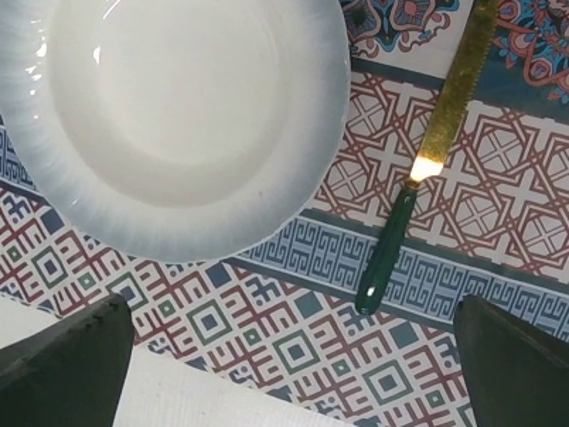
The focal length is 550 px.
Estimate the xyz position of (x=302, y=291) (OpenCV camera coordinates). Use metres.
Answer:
(0.011, 0.050, 0.347)

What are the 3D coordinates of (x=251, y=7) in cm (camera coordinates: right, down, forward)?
(-1.8, -11.1, 30.2)

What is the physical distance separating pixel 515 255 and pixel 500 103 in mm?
85

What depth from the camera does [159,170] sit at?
0.339m

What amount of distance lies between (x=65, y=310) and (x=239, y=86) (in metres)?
0.209

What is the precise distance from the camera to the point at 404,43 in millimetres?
298

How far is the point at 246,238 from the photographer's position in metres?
0.305

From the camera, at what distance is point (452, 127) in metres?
0.298

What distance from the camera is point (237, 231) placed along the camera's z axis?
307 mm

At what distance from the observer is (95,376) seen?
121 millimetres

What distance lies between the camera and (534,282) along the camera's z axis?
0.307 m

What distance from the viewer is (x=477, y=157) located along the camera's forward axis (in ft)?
0.986

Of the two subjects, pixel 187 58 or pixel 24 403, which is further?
pixel 187 58

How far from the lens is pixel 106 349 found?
128mm

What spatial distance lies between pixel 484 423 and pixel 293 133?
0.639ft

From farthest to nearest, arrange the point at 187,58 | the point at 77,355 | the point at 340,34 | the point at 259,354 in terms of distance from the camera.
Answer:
the point at 259,354
the point at 187,58
the point at 340,34
the point at 77,355

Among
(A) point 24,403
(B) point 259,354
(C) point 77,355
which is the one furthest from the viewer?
(B) point 259,354

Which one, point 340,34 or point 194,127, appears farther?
point 194,127

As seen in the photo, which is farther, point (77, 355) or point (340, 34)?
point (340, 34)

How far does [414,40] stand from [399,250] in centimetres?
11.8

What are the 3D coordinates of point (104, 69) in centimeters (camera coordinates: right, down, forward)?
(-10.8, -8.6, 33.6)

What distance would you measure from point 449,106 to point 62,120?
0.222 meters

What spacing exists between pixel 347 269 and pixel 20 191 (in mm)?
231
